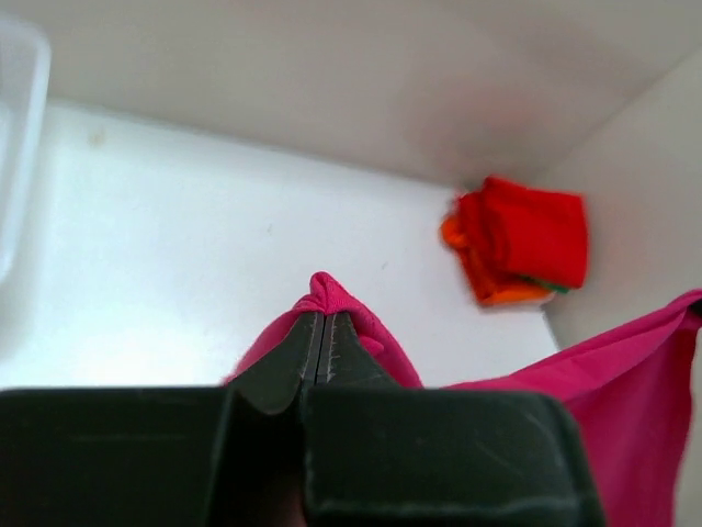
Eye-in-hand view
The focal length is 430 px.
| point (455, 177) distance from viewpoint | 0.928 meters |
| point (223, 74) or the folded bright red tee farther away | The folded bright red tee |
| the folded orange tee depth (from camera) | 0.804 meters |
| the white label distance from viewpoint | White label not visible |
